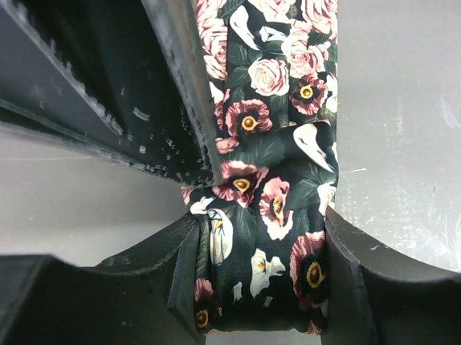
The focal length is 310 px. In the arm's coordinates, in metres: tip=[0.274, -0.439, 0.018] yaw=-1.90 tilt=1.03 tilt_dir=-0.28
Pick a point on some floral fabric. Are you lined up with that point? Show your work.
Floral fabric: at (268, 22)
Spot straight below the gripper: (263, 202)
Error right in the image ≈ 0.005 m
Error up in the image ≈ 0.068 m
Image right, in the arm's axes = (cos(yaw), sin(yaw)) = (cos(-1.90), sin(-1.90)) = (-0.323, -0.946)
Image up, in the arm's axes = (-sin(yaw), cos(yaw)) = (0.946, -0.323)
Move = error right × image right + error up × image up = 0.005 × (-0.323, -0.946) + 0.068 × (0.946, -0.323) = (0.063, -0.027) m
Goal = tip + move = (0.274, -0.439) + (0.063, -0.027) = (0.337, -0.466) m
Distance to move = √(0.063² + (-0.027)²) = 0.069 m
Lined up (within 0.02 m)? 0.069 ≥ 0.02, so no
